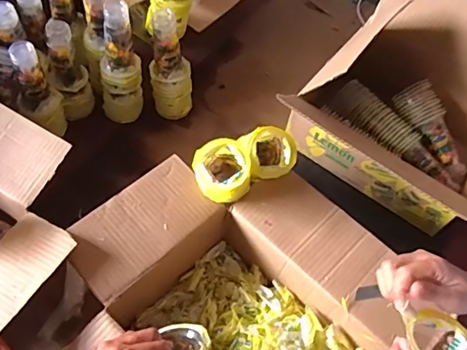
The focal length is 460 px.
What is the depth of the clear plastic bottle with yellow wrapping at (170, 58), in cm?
86.5
